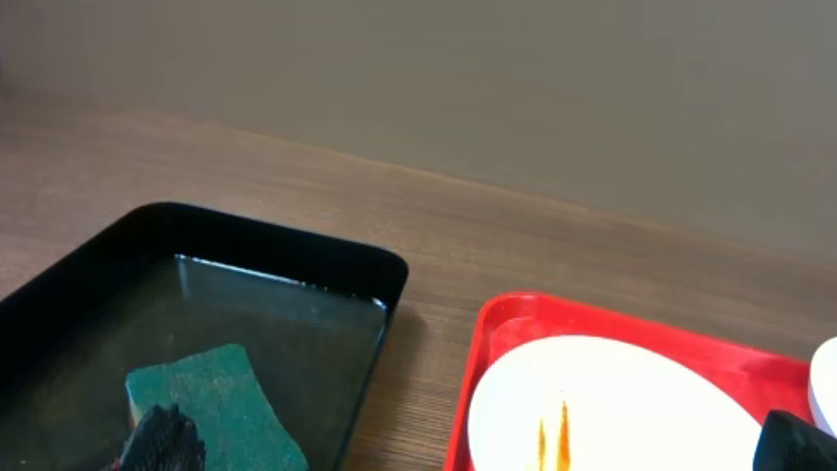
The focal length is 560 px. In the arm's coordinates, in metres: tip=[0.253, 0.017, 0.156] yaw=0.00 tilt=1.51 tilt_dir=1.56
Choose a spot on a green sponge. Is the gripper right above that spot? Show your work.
Green sponge: at (258, 468)
Going straight down, the gripper lands: below the picture
Offset right in the picture ≈ -0.064 m
Offset up in the picture ≈ 0.089 m
Picture right, in the arm's axes = (cos(yaw), sin(yaw)) = (cos(0.00), sin(0.00)) = (1.000, 0.000)
Picture up, in the arm's axes = (-sin(yaw), cos(yaw)) = (0.000, 1.000)
Move = offset right × picture right + offset up × picture up = -0.064 × (1.000, 0.000) + 0.089 × (0.000, 1.000) = (-0.064, 0.089) m
Goal = tip + move = (0.253, 0.017) + (-0.064, 0.089) = (0.189, 0.106) m
Length of the move = √((-0.064)² + 0.089²) = 0.110 m
Lined up (within 0.02 m)? 0.110 ≥ 0.02, so no
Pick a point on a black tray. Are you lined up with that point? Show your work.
Black tray: at (193, 279)
Going straight down, the gripper lands: below the picture
Offset right in the picture ≈ -0.160 m
Offset up in the picture ≈ 0.246 m
Picture right, in the arm's axes = (cos(yaw), sin(yaw)) = (cos(0.00), sin(0.00)) = (1.000, 0.000)
Picture up, in the arm's axes = (-sin(yaw), cos(yaw)) = (0.000, 1.000)
Move = offset right × picture right + offset up × picture up = -0.160 × (1.000, 0.000) + 0.246 × (0.000, 1.000) = (-0.160, 0.246) m
Goal = tip + move = (0.253, 0.017) + (-0.160, 0.246) = (0.093, 0.263) m
Length of the move = √((-0.160)² + 0.246²) = 0.293 m
Lined up (within 0.02 m)? 0.293 ≥ 0.02, so no
